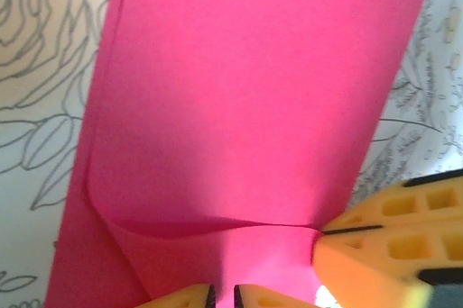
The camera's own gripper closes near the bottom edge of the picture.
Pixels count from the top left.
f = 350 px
What is the Euclidean distance from the gripper fingertips to the paper located at (260, 89) in cm? Roughly is fine. Approximately 6 centimeters.
